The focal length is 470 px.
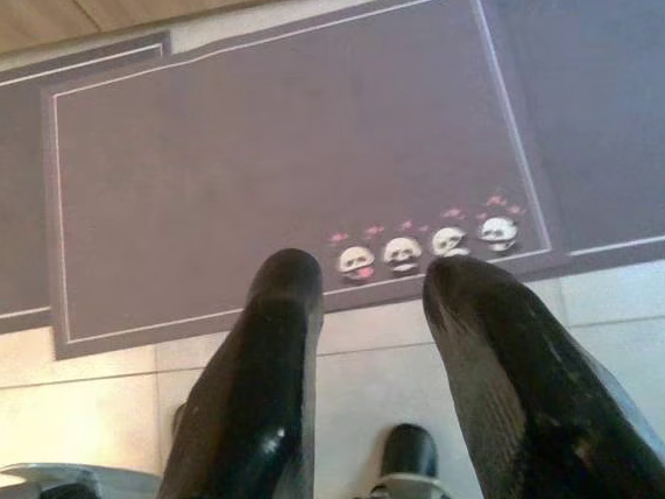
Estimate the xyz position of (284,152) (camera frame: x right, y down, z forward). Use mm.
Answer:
(-73, -146, 703)

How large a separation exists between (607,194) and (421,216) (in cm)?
24.7

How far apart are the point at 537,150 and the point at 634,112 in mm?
136

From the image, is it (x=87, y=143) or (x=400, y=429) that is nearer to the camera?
(x=400, y=429)

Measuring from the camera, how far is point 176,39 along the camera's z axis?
2.528ft

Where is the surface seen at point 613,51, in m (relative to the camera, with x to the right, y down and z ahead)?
(0.390, -0.274, 0.658)

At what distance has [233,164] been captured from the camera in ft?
2.337

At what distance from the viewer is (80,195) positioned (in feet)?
2.447

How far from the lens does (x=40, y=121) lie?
0.786m

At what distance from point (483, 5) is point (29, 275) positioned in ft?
2.693

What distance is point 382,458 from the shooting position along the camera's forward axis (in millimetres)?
607

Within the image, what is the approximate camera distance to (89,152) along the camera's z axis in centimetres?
75.8

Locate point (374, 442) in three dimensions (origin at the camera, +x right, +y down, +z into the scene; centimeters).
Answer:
(5.6, 25.8, 62.1)

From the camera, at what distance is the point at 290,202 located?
688 mm

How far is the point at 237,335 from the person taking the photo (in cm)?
6.9

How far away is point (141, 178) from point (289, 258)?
71.9 cm

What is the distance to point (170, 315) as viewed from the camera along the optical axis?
690 mm

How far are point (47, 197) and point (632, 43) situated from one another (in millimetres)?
915

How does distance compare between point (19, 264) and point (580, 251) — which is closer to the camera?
point (580, 251)

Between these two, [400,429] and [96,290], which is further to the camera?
[96,290]

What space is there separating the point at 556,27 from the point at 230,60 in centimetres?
49.1
